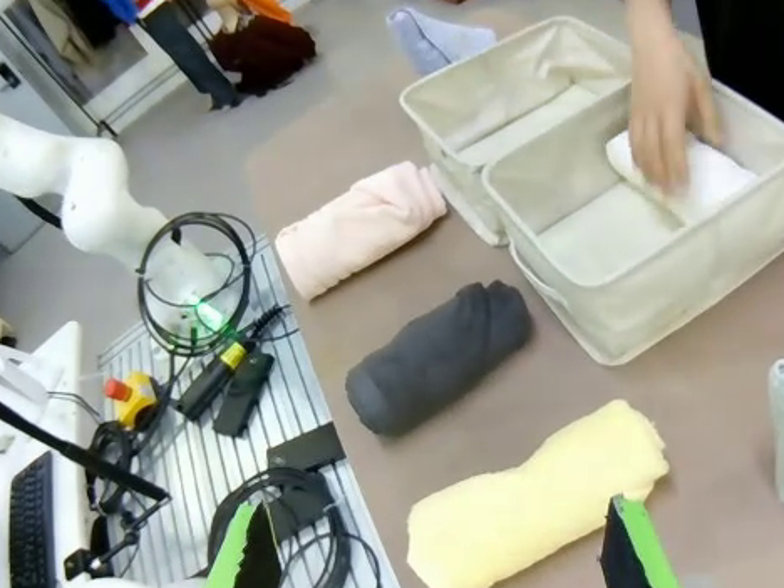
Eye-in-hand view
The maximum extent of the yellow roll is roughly twenty-four centimetres.
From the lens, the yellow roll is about forty-nine centimetres away.
